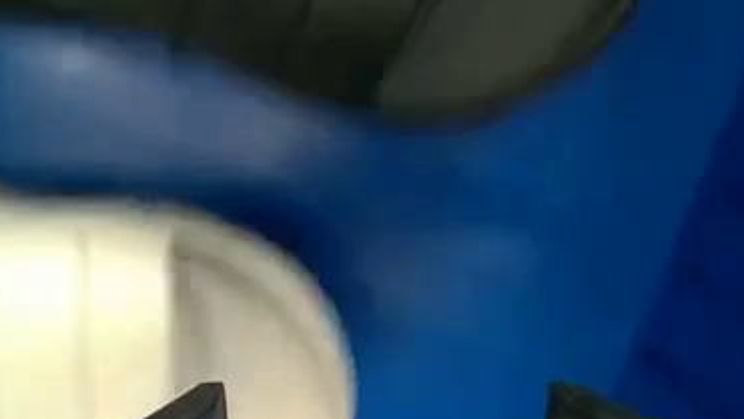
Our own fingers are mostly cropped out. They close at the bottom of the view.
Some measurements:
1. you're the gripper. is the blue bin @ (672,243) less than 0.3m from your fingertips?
yes
